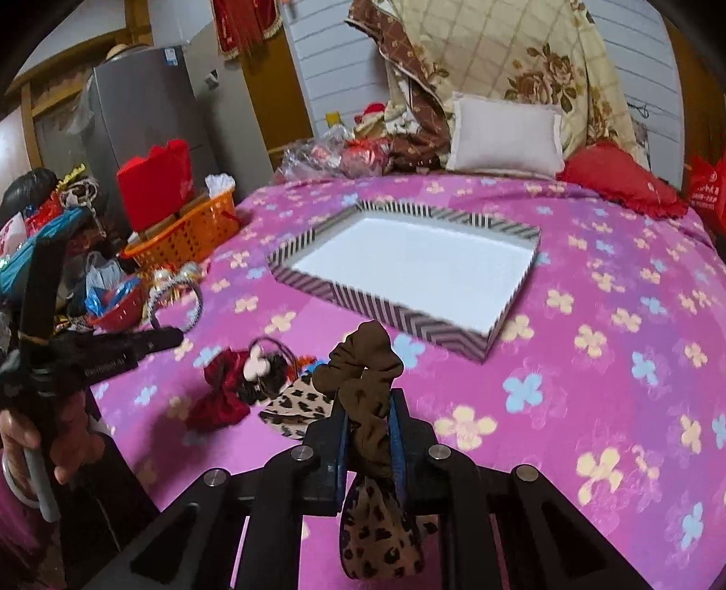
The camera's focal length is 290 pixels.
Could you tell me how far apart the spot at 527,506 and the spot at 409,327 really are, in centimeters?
22.5cm
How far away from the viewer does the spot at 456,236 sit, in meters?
0.413m
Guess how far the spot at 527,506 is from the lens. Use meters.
0.045m
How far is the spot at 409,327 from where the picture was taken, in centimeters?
26.9cm
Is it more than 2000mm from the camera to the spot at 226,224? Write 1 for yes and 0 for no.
0
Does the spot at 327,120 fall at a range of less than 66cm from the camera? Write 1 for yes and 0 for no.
0
